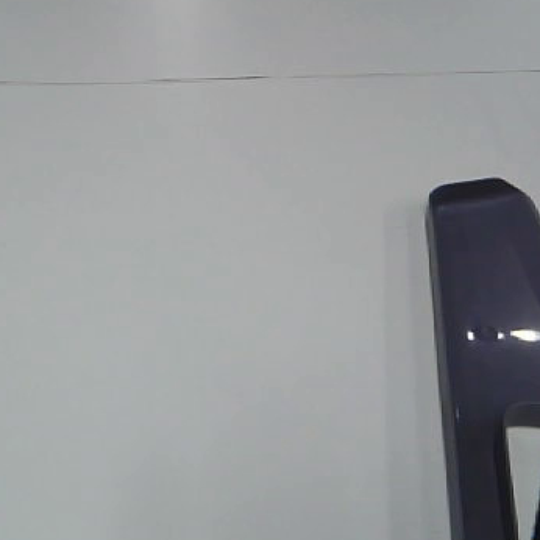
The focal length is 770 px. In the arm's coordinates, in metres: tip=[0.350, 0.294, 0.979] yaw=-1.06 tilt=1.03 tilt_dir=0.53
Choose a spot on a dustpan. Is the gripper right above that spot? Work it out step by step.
Dustpan: at (520, 341)
Going straight down, the gripper lands: below the image
Offset right in the image ≈ 0.170 m
Offset up in the image ≈ 0.215 m
Image right, in the arm's axes = (cos(yaw), sin(yaw)) = (cos(-1.06), sin(-1.06)) = (0.489, -0.872)
Image up, in the arm's axes = (-sin(yaw), cos(yaw)) = (0.872, 0.489)
Move = offset right × image right + offset up × image up = 0.170 × (0.489, -0.872) + 0.215 × (0.872, 0.489) = (0.271, -0.043) m
Target = tip + move = (0.350, 0.294) + (0.271, -0.043) = (0.621, 0.251) m
Length of the move = √(0.271² + (-0.043)²) = 0.274 m
Lined up (within 0.02 m)? 0.274 ≥ 0.02, so no
